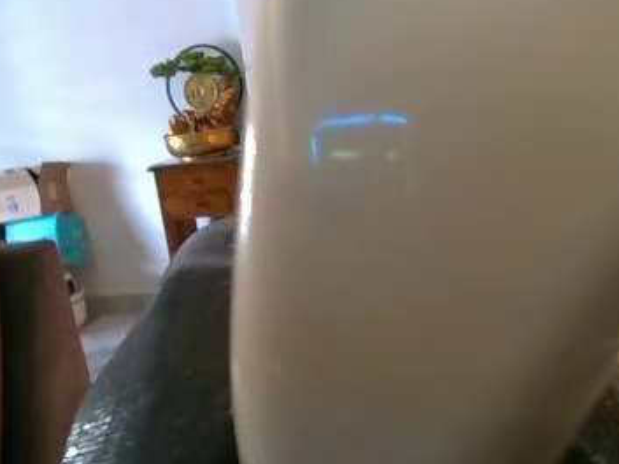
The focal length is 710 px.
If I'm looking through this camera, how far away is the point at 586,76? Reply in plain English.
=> 5.5 centimetres, roughly.
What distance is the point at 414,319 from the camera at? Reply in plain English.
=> 6.4 centimetres from the camera.
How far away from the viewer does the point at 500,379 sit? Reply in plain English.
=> 6.4 centimetres, roughly.
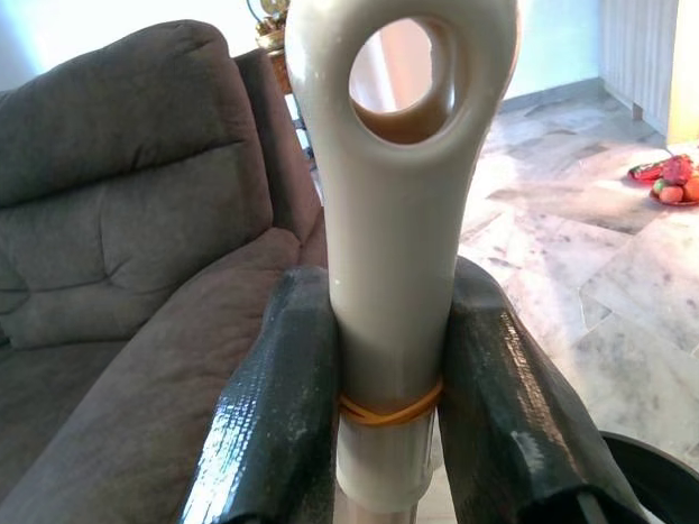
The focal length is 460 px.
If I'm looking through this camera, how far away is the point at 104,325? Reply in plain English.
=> 91.6 centimetres, roughly.
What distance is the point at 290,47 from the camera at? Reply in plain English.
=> 6.2 centimetres from the camera.
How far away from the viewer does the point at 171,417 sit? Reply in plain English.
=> 53.3 centimetres, roughly.
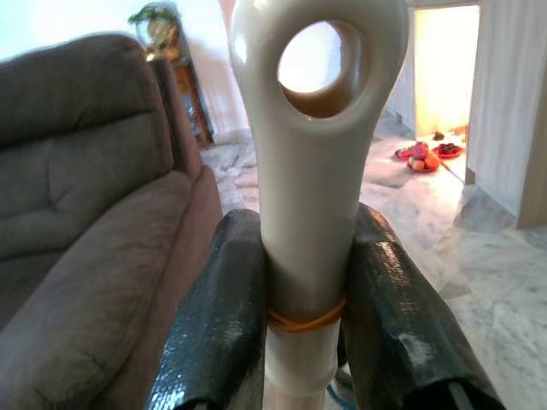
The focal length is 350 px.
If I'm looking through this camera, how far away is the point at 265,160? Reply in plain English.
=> 6.5 centimetres, roughly.
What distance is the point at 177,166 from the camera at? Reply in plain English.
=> 105.7 centimetres from the camera.
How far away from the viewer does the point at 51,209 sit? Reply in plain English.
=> 95.0 centimetres, roughly.
